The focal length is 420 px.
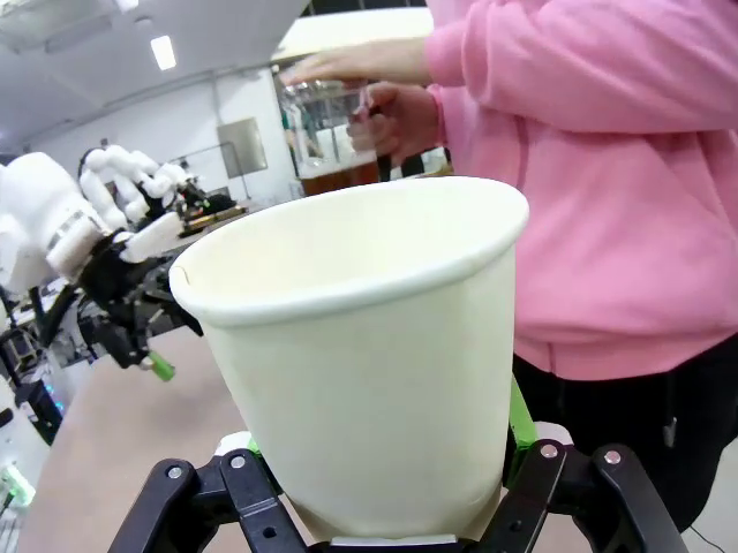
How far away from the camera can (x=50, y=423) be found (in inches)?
65.05

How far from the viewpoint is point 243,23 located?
12.050ft

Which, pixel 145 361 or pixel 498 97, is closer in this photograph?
pixel 498 97

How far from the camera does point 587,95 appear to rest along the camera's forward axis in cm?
22.8

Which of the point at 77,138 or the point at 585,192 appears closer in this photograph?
the point at 585,192

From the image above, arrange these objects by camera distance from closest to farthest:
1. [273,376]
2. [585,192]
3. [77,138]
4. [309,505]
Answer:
[273,376], [309,505], [585,192], [77,138]

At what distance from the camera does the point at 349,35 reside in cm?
562.8

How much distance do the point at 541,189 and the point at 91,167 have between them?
2.128 m

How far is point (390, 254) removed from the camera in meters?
0.133

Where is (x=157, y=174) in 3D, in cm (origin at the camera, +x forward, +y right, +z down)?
(201.9, -113.8, -59.7)

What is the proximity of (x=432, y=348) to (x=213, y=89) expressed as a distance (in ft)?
21.375

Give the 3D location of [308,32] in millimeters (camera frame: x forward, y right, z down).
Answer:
(5432, -897, -3752)

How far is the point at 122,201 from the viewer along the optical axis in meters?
2.371

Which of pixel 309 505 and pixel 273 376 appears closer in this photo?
pixel 273 376

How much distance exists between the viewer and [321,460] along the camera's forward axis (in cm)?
7.9

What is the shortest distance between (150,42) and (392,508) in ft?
14.504

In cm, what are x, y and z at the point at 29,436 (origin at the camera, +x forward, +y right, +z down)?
(56.5, -63.7, 28.3)

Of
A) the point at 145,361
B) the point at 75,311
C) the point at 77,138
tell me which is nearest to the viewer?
the point at 145,361

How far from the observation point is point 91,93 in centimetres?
393.7

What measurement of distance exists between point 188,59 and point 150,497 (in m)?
5.482

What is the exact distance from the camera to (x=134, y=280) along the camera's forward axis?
428 millimetres

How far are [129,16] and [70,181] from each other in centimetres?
317.6

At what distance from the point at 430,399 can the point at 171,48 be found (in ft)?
16.058
